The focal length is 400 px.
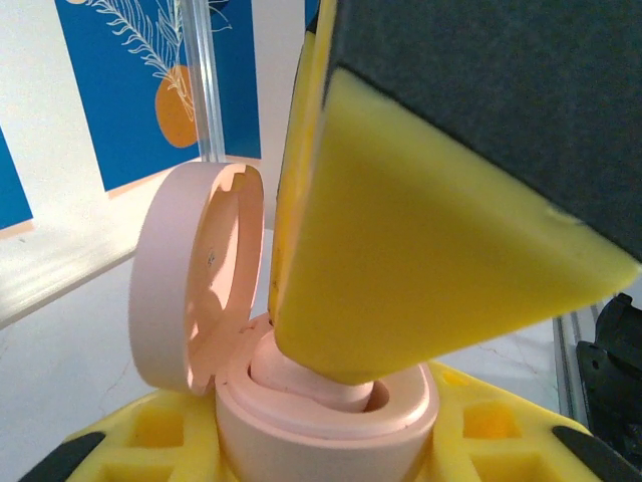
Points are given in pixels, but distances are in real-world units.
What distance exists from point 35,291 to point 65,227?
0.355 feet

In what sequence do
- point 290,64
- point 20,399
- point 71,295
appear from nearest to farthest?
point 20,399
point 71,295
point 290,64

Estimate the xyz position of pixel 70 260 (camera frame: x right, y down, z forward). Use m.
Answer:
(-0.417, 0.033, 0.649)

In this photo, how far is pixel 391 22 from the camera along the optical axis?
3.2 centimetres

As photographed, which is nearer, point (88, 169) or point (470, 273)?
point (470, 273)

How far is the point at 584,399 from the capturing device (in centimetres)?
43.5

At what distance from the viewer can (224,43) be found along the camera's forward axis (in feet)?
2.60

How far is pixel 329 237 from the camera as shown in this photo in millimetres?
39

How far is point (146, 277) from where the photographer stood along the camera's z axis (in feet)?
0.18

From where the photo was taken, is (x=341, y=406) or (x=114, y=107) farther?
(x=114, y=107)

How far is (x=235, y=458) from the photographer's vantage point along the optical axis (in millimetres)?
61

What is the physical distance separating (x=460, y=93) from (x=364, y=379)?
0.05 meters

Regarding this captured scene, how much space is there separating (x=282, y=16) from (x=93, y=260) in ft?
1.82

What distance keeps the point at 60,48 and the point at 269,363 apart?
27.56 inches

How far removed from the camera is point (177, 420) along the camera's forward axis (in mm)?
68

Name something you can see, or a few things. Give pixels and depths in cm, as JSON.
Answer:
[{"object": "pink charging case", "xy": [331, 427], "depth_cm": 5.7}]

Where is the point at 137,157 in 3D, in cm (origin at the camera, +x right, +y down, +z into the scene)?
(-34.4, -15.6, 73.5)

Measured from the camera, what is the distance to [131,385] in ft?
1.51
